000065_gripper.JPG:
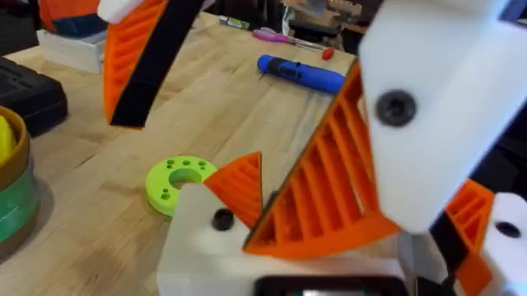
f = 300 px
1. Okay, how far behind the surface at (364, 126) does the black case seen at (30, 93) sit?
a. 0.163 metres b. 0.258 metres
b. 0.258 metres
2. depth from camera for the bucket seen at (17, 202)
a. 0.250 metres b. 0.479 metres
a. 0.250 metres
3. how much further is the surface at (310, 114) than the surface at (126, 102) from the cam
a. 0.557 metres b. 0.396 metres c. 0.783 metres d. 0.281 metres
b. 0.396 metres
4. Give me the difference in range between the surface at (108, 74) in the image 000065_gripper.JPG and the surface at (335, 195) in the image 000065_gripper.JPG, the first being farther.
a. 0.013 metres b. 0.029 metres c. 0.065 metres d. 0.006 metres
c. 0.065 metres
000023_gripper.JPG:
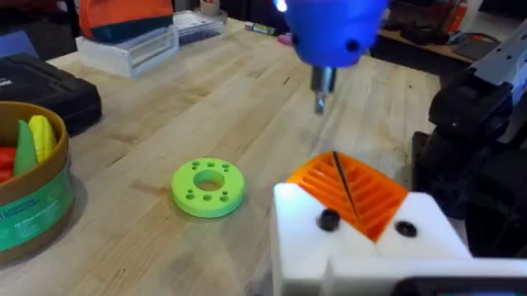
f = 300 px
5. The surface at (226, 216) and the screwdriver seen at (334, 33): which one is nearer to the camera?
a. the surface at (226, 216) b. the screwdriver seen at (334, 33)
b. the screwdriver seen at (334, 33)
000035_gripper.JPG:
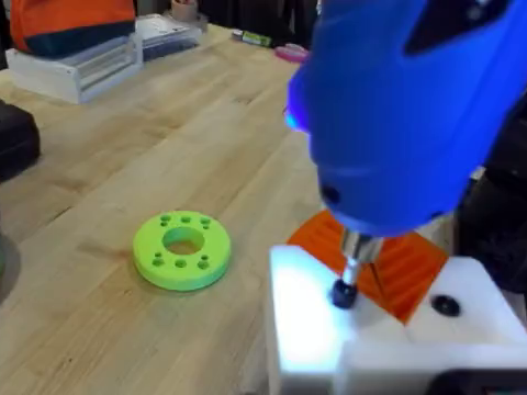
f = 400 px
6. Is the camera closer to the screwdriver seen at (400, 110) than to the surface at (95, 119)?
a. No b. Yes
b. Yes
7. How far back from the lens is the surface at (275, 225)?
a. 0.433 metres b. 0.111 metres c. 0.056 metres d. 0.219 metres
a. 0.433 metres
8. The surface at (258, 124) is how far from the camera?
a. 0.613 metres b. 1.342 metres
a. 0.613 metres
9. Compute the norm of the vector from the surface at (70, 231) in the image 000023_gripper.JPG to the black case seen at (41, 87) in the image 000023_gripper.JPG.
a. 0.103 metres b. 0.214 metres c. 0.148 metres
b. 0.214 metres
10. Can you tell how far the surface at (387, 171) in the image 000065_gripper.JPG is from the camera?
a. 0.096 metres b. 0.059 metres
a. 0.096 metres
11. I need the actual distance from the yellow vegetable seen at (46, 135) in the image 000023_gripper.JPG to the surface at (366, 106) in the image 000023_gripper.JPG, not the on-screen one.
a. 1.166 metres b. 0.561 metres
b. 0.561 metres
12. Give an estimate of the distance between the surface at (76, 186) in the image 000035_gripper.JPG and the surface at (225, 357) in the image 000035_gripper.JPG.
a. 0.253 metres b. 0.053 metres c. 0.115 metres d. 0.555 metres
a. 0.253 metres
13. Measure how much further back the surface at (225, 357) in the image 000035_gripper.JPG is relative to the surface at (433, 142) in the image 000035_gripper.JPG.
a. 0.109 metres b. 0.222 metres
b. 0.222 metres
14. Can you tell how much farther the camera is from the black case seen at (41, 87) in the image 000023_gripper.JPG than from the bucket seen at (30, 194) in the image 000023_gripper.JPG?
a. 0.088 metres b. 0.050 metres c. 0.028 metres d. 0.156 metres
d. 0.156 metres
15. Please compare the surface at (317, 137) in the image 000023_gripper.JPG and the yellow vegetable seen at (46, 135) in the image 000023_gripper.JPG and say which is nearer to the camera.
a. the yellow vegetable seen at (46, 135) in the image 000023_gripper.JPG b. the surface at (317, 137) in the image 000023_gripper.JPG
a. the yellow vegetable seen at (46, 135) in the image 000023_gripper.JPG
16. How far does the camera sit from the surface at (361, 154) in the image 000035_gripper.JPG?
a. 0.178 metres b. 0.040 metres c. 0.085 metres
c. 0.085 metres
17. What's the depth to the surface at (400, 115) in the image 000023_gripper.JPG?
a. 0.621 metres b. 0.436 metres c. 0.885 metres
a. 0.621 metres
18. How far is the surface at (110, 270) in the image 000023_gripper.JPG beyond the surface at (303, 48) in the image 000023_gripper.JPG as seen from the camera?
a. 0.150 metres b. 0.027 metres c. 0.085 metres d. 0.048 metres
a. 0.150 metres
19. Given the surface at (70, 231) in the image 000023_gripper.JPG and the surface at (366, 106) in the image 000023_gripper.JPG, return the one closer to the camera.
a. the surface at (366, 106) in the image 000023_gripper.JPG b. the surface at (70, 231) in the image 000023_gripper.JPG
b. the surface at (70, 231) in the image 000023_gripper.JPG
